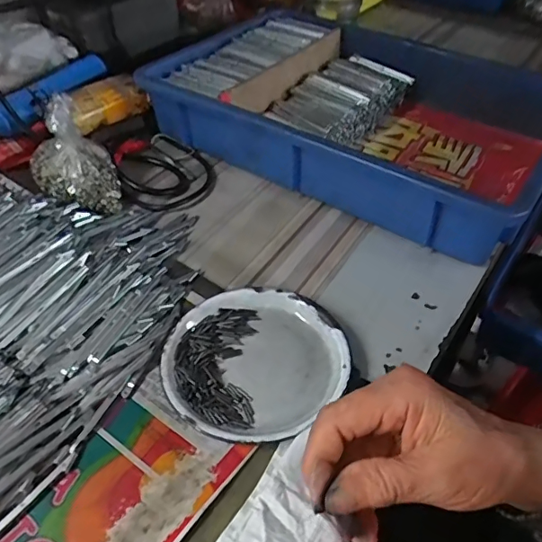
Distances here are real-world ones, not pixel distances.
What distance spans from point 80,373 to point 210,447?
0.108 m

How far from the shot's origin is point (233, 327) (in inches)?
15.72

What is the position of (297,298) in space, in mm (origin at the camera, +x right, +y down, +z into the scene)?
(22, 23, 413)

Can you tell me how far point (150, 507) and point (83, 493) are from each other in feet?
0.145

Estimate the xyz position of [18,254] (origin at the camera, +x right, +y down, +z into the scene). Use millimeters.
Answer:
(-198, -13, 402)

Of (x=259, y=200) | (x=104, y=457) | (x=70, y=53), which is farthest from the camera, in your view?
(x=70, y=53)

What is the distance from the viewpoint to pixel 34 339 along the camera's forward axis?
0.366 metres

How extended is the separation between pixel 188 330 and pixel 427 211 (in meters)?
0.232

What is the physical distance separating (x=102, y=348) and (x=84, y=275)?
0.205 ft

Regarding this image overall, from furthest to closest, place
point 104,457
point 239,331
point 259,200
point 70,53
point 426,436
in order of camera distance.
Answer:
point 70,53
point 259,200
point 239,331
point 104,457
point 426,436

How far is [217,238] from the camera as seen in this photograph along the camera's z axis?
487mm

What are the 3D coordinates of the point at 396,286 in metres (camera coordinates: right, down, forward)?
(0.113, 0.014, 0.447)

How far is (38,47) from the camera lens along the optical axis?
1.986ft

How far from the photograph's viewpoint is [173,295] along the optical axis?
424 mm

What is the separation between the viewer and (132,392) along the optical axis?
36.2 cm

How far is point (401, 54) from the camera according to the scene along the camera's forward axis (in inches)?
25.95

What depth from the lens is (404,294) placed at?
0.437 m

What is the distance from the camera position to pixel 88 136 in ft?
1.859

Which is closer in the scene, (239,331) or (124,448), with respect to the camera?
(124,448)

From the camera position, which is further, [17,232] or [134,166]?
[134,166]

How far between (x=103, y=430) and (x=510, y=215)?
13.52 inches

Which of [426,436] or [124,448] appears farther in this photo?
[124,448]

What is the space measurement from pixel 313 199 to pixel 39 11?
44.7 cm
